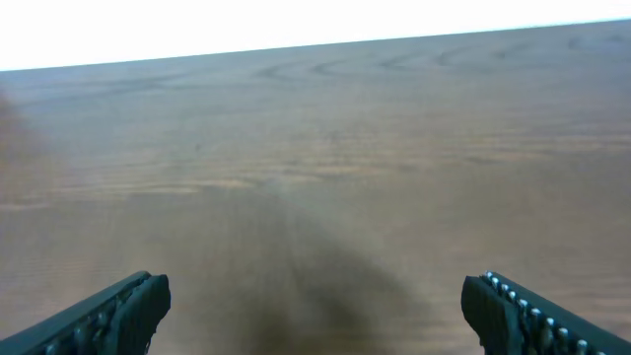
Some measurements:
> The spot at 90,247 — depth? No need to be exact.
30 centimetres
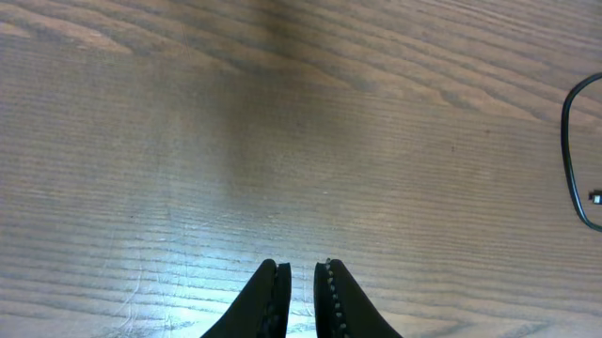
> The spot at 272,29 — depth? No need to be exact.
23 centimetres
